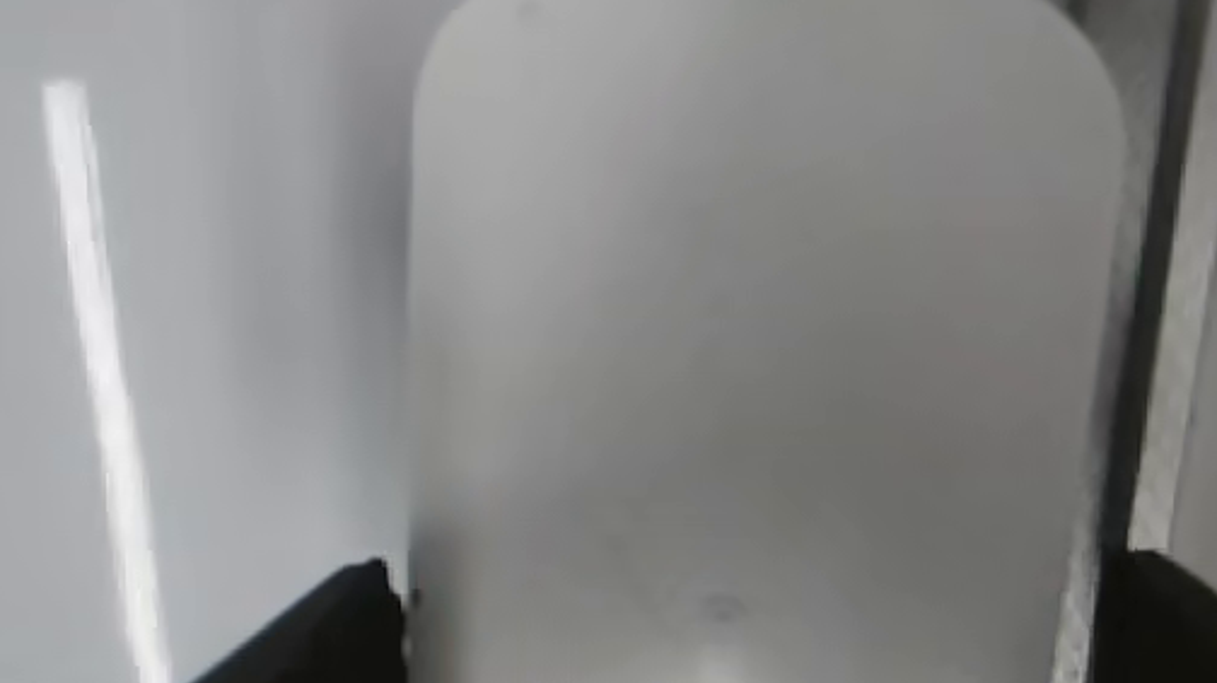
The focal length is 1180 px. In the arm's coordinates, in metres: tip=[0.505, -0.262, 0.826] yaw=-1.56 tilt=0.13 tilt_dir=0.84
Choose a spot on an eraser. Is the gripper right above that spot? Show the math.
Eraser: pixel (749, 483)
Where the gripper would land: (742, 639)
Gap right in the image ~ 0.001 m
Gap up in the image ~ 0.018 m
Image right, in the arm's axes = (cos(yaw), sin(yaw)) = (cos(-1.56), sin(-1.56)) = (0.011, -1.000)
Image up, in the arm's axes = (-sin(yaw), cos(yaw)) = (1.000, 0.011)
Move = gap right * image right + gap up * image up = 0.001 * (0.011, -1.000) + 0.018 * (1.000, 0.011) = (0.018, -0.001) m
New position = tip + move = (0.505, -0.262) + (0.018, -0.001) = (0.523, -0.263) m
Length of the move = sqrt(0.018**2 + (-0.001)**2) = 0.018 m
Lined up (within 0.02 m)? 0.018 < 0.02, so yes
